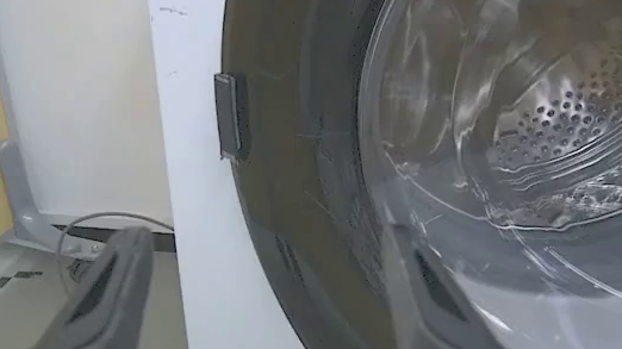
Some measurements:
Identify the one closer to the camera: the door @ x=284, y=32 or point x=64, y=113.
Closer: the door @ x=284, y=32
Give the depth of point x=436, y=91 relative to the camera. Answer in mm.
I'd say 433 mm.
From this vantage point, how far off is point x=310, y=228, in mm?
Somewhere near 426 mm.
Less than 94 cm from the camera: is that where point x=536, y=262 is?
yep
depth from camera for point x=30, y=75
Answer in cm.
It's about 102.0 cm away.
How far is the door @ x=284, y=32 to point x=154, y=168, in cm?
Roughly 74.1 cm in a straight line.
